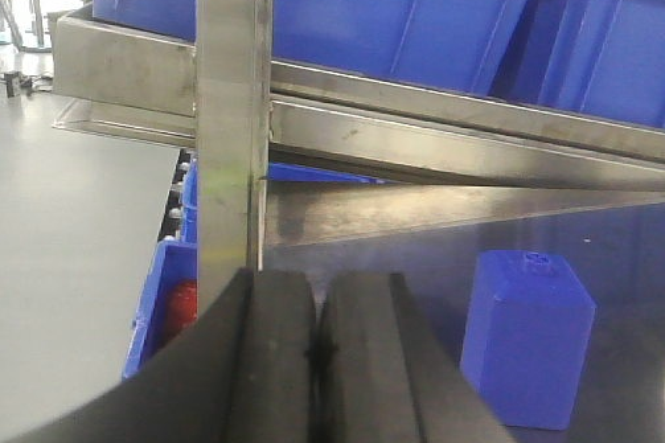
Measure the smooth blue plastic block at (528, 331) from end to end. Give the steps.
True size: about 8.2 cm
Edge pixels: (513, 425), (541, 254)
Size in the image = sqrt((541 - 513)^2 + (425 - 254)^2) = 173 px
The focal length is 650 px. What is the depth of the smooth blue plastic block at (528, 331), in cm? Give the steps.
Depth = focal length * true size / size in the image = 650 * 8.2 / 173 = 30.8 cm
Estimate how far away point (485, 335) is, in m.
0.301
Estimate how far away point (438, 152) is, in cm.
62.0
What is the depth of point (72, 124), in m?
0.621
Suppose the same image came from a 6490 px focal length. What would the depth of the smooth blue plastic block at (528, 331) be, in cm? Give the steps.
Depth = focal length * true size / size in the image = 6490 * 8.2 / 173 = 307.6 cm
